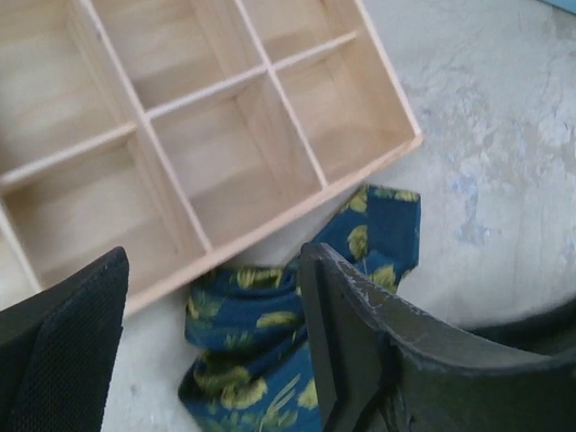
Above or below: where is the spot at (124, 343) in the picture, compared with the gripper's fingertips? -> Below.
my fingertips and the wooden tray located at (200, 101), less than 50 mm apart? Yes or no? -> No.
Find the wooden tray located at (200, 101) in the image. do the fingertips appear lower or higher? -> Lower.
